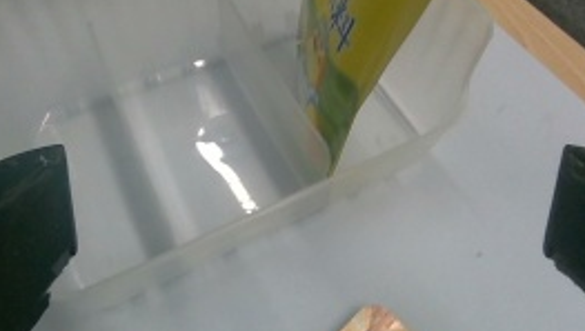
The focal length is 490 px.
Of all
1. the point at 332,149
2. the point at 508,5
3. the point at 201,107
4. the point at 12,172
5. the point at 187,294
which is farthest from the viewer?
the point at 508,5

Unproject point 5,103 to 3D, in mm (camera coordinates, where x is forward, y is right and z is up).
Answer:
(247, -153, 33)

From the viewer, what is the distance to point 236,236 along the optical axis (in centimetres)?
22.8

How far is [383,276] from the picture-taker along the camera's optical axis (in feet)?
0.83

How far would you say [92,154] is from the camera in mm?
276

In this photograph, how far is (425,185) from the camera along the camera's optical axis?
0.920 ft

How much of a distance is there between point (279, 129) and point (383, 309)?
0.11 m

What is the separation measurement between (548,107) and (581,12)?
4.125 ft

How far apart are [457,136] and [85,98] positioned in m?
0.23

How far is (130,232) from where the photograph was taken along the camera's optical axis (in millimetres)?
256

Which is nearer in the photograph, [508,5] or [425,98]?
[425,98]

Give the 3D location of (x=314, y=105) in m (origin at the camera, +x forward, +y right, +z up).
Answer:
(0.219, 0.010, 0.027)

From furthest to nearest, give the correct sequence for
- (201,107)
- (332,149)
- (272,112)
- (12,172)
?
(201,107)
(272,112)
(332,149)
(12,172)

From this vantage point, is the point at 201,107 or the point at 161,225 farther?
the point at 201,107

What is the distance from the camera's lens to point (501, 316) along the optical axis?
0.25 meters

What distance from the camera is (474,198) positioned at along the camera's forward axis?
278 millimetres

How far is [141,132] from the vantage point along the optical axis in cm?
28.5

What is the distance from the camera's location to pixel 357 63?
17.3 cm

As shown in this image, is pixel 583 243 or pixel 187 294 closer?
pixel 583 243

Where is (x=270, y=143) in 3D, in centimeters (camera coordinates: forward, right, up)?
(28.8, -1.4, 1.3)

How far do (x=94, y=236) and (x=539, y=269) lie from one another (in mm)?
233

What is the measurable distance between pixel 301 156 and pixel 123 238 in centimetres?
10.4

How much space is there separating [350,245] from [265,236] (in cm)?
4.5
